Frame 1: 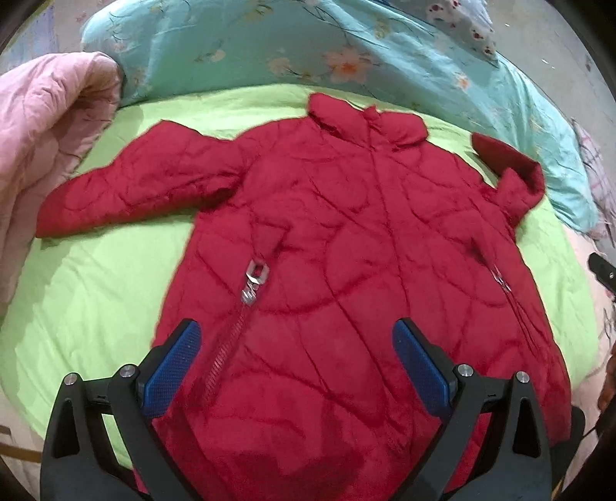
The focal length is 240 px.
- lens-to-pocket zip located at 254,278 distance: 0.23 m
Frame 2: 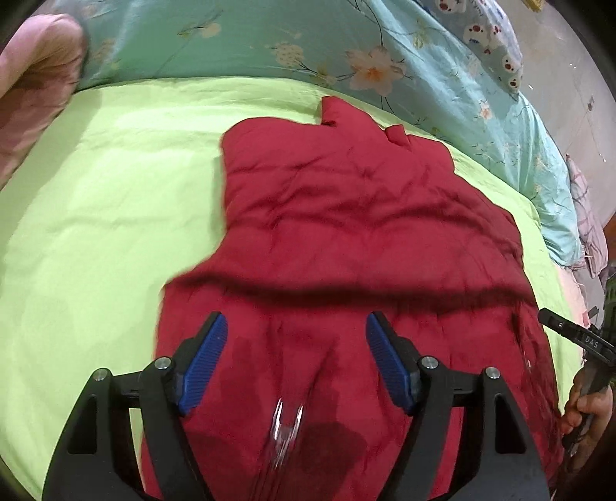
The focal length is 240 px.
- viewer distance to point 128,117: 0.25 m
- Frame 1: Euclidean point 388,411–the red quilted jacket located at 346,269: 0.15 m
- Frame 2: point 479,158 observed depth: 0.45 m
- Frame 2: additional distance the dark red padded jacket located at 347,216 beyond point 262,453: 0.07 m
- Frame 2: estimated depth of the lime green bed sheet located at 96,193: 0.19 m
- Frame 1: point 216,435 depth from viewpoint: 0.14 m
